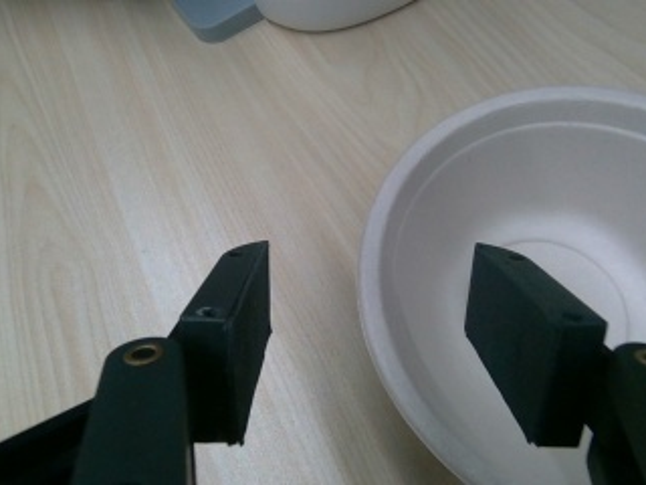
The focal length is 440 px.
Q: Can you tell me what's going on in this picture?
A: A dark two-fingered gripper is held open over a light wood-grain surface, with one finger above an empty pale bowl and part of a white and blue-grey object at the top edge.
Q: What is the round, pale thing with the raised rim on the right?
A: It is an empty, off-white bowl.
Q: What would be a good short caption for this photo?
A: Open gripper beside an empty bowl
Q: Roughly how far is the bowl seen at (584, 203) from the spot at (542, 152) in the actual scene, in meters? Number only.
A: 0.028
